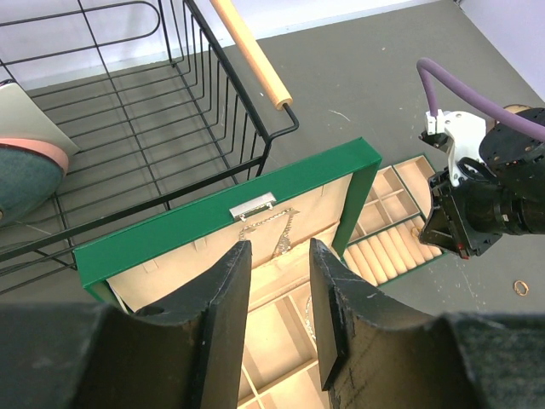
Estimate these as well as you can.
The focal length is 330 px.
Operator: Looking at this photo, what's the depth of the surface at (230, 333)? (Unit: m)
Robot: 0.083 m
Operator: What's the camera depth reading for the surface at (367, 162)? (Unit: m)
Robot: 0.265 m
Operator: distance camera the surface at (457, 38)
(Unit: m)
Robot: 0.708 m
Operator: What is the distance between the camera and the surface at (359, 69)? (Unit: m)
Robot: 0.620 m
Operator: The surface at (266, 24): more than 1 m from the lens or not?
Robot: nope
Operator: Please estimate how far the surface at (367, 162) lies from the surface at (266, 24). (Unit: m)
Robot: 0.474 m
